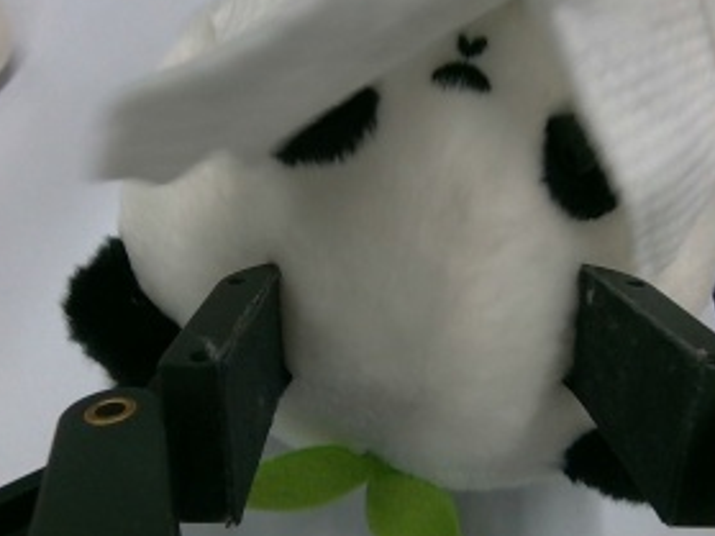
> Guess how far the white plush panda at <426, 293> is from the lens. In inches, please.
~4.3 inches.
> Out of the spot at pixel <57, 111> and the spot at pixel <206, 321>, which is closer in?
The spot at pixel <206, 321>.
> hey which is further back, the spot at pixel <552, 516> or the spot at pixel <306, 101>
The spot at pixel <552, 516>.
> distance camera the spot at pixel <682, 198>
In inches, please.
~3.6 inches.
